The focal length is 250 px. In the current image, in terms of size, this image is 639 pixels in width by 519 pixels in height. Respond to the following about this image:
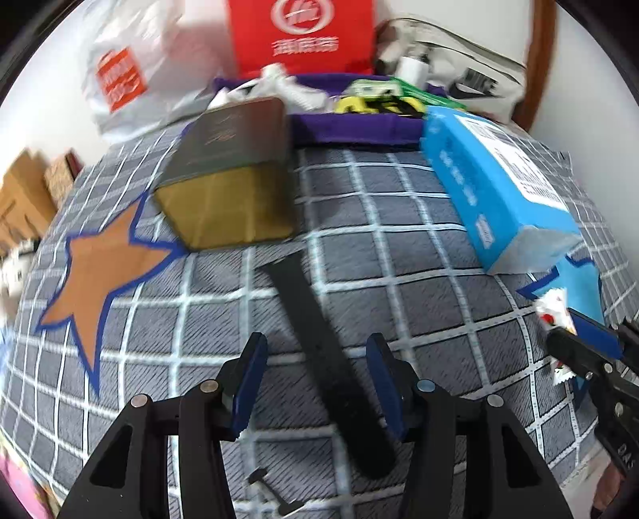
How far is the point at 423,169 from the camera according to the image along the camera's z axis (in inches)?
7.88

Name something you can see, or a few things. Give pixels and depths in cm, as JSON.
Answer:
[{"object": "bed", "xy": [399, 248], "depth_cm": 15.3}, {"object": "black strap", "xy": [319, 359], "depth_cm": 11.7}]

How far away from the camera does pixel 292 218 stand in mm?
142

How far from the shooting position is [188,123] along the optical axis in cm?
28.4

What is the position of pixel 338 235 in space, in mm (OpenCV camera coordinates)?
(15, -27, 159)

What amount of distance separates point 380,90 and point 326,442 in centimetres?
31.6

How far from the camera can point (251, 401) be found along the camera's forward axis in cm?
8.1

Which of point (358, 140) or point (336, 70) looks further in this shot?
point (336, 70)

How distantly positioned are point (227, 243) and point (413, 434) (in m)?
0.146

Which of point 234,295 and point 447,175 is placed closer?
point 234,295

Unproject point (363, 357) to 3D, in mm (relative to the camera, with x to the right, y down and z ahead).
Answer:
(24, 41, 118)

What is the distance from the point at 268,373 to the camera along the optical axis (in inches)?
4.47

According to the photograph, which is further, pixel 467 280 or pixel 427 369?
pixel 467 280

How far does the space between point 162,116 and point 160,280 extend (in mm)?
309

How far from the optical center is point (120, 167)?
237 millimetres

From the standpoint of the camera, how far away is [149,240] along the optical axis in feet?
0.534

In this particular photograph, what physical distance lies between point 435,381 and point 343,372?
0.162ft

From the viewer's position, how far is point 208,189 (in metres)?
0.113
